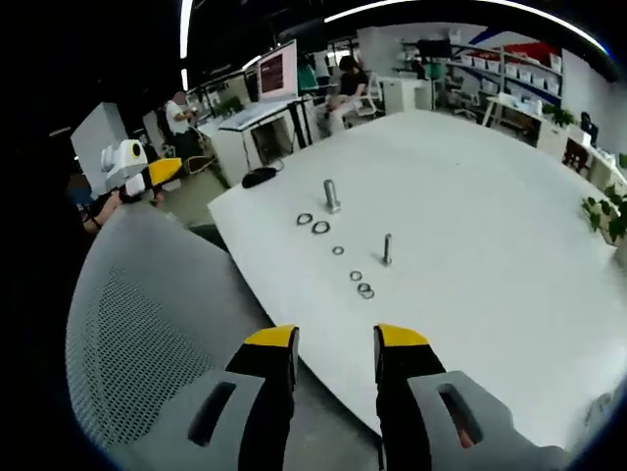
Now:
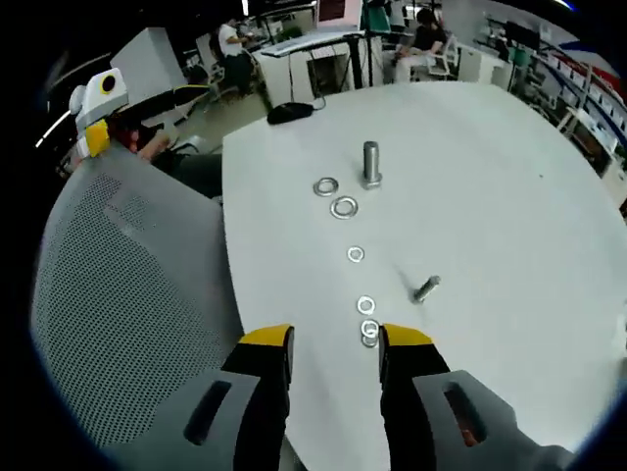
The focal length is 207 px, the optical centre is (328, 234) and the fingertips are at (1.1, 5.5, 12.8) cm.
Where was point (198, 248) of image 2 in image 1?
[217, 288]
